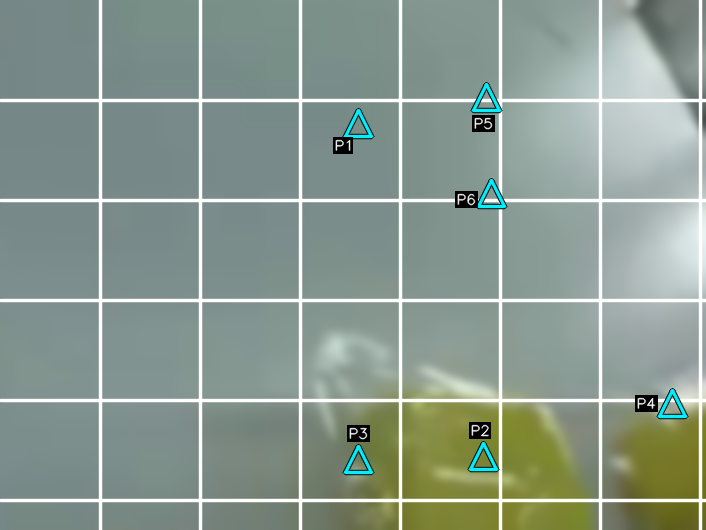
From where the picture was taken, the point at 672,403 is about 0.317 metres away.
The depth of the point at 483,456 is 0.160 metres.
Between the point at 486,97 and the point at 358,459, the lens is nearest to the point at 358,459.
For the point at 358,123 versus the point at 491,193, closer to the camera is the point at 358,123.
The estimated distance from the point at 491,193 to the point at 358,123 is 0.087 metres.
